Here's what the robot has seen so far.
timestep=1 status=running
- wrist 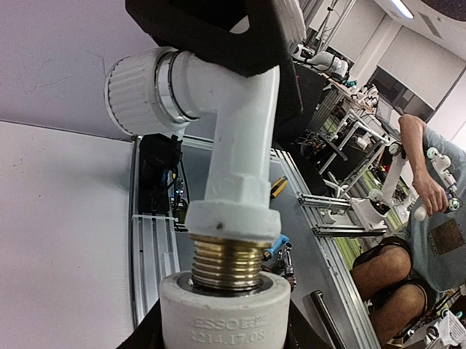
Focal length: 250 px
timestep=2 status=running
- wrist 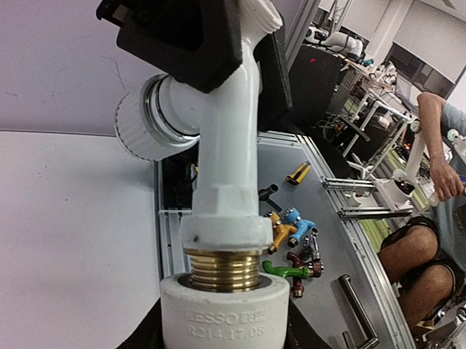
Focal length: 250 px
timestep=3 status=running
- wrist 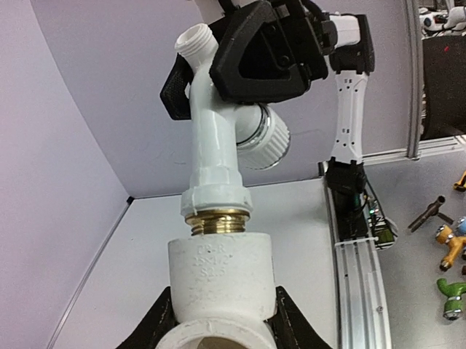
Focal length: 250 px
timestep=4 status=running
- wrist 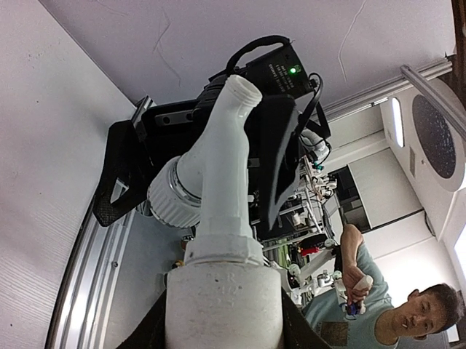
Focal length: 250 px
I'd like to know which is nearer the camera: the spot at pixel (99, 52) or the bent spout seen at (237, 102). It's the bent spout seen at (237, 102).
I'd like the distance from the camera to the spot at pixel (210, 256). I'd estimate 74 millimeters.
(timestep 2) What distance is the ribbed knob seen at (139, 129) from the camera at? The ribbed knob seen at (139, 129) sits about 100 millimeters away.
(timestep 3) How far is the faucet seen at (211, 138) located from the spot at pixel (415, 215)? They're about 605 millimeters apart.
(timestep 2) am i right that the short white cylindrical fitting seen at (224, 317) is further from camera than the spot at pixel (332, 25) no
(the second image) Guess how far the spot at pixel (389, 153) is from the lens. 3101 millimeters from the camera.
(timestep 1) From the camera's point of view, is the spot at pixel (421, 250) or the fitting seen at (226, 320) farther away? That's the spot at pixel (421, 250).
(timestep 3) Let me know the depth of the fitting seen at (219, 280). 66 millimeters.
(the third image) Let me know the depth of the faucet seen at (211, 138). 93 millimeters from the camera.
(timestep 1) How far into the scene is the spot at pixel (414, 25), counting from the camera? Estimated at 3349 millimeters.
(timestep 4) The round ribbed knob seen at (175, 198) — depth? 130 millimeters or so.
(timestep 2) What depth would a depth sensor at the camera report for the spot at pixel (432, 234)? It's roughly 541 millimeters from the lens.
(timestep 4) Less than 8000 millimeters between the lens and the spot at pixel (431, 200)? yes
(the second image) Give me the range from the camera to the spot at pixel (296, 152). Roughly 845 millimeters.
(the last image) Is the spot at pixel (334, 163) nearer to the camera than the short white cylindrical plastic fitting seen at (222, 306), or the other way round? The short white cylindrical plastic fitting seen at (222, 306) is nearer the lens.
